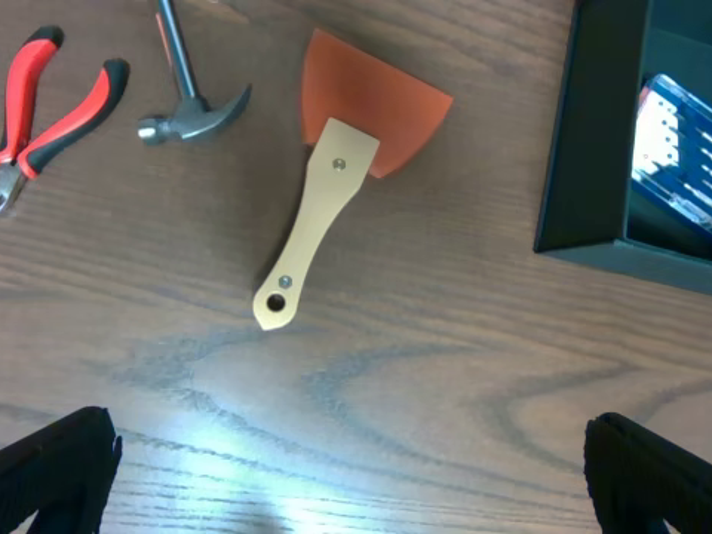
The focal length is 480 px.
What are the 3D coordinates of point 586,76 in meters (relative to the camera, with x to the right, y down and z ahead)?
(0.143, -0.118, 0.298)

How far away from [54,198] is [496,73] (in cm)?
28.3

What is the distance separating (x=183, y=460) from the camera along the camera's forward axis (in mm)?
272

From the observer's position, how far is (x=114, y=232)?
27.5 centimetres

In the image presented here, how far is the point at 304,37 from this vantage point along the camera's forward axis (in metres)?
0.300

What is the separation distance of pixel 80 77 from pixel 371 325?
22.5 cm

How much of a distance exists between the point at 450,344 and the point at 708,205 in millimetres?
203

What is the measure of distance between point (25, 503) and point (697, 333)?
1.254 feet

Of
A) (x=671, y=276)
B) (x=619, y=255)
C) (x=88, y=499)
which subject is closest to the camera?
(x=88, y=499)

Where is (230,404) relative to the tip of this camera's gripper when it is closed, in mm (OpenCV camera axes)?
(-71, 46, 183)

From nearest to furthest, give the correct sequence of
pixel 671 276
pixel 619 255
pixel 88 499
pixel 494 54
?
1. pixel 88 499
2. pixel 619 255
3. pixel 671 276
4. pixel 494 54

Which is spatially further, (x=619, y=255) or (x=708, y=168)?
(x=708, y=168)

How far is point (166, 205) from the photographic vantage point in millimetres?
280

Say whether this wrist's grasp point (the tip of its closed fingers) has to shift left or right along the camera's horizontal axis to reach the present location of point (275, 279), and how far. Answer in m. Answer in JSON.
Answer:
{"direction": "left", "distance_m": 0.044}

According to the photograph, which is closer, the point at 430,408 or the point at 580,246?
the point at 580,246

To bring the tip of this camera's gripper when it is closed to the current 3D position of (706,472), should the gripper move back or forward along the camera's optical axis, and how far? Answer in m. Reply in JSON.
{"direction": "back", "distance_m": 0.026}

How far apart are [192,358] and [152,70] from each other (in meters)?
0.172

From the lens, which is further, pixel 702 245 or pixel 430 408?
pixel 702 245

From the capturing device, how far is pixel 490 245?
12.17 inches

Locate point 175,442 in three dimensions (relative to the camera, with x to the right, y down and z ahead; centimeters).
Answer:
(-10.3, 10.0, 27.2)

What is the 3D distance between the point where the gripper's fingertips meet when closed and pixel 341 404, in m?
0.198

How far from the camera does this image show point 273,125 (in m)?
0.293

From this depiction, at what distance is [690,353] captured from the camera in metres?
0.326

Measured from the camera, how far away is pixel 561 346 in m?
0.312

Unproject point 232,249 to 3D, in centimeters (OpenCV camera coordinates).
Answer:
(-7.3, -1.0, 28.4)

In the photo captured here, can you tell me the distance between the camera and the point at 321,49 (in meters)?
0.295

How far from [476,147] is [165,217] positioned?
0.650 feet
